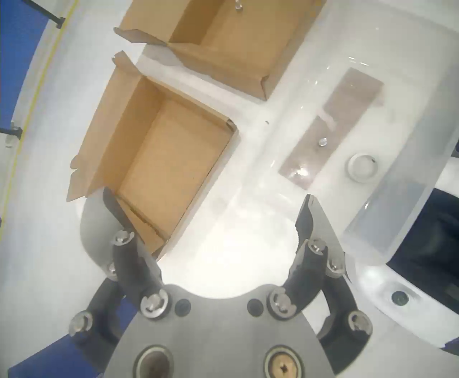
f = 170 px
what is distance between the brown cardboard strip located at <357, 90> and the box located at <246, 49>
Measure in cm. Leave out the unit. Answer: 22.1
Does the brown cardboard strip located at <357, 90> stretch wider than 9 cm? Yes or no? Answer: no
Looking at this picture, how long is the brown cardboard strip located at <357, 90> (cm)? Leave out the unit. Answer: 21.8
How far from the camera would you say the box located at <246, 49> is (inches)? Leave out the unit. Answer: 13.1
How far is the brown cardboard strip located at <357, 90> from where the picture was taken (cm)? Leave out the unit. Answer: 27.2
